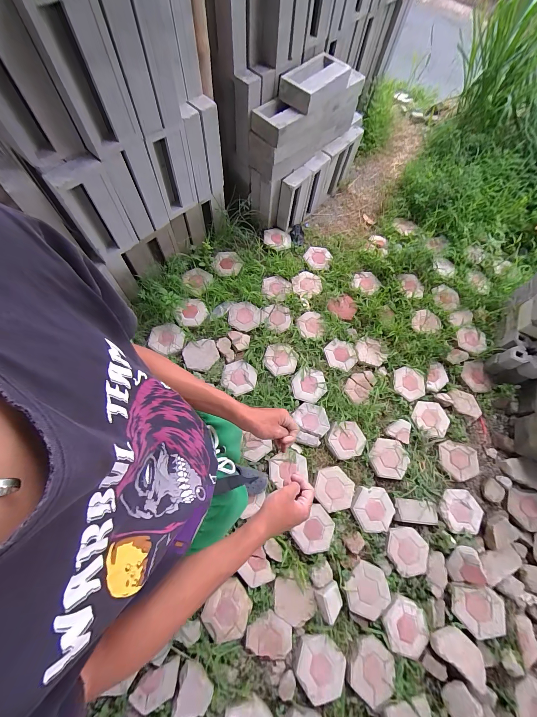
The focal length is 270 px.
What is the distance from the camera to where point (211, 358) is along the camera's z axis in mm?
1551

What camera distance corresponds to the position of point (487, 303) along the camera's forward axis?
1.759 metres

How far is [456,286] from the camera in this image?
5.869ft

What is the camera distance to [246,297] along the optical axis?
164.8cm

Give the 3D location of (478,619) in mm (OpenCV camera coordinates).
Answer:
(918, 1141, 1170)

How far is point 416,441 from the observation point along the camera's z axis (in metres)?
1.460

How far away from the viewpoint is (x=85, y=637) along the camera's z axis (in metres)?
0.206

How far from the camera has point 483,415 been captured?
1537mm

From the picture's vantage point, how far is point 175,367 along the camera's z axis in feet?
1.596

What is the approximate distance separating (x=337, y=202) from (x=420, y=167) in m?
0.640

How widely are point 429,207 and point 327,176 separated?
774mm

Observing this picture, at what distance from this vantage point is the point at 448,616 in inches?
47.56

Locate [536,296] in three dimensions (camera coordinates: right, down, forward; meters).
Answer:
(1.486, -0.346, 1.486)

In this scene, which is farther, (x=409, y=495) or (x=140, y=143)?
(x=409, y=495)

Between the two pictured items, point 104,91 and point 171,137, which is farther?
point 171,137

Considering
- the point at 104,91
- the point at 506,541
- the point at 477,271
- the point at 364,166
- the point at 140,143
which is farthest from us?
the point at 364,166

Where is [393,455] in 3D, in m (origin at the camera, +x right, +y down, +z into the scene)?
(0.665, 0.516, 1.426)

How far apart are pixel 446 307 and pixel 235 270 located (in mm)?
1389

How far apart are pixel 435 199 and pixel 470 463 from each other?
1726mm

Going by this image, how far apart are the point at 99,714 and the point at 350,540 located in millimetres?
1174

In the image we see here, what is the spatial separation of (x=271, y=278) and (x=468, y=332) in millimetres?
1300

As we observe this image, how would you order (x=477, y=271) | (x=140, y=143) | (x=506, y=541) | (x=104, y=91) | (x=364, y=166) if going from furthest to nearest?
(x=364, y=166), (x=477, y=271), (x=506, y=541), (x=140, y=143), (x=104, y=91)
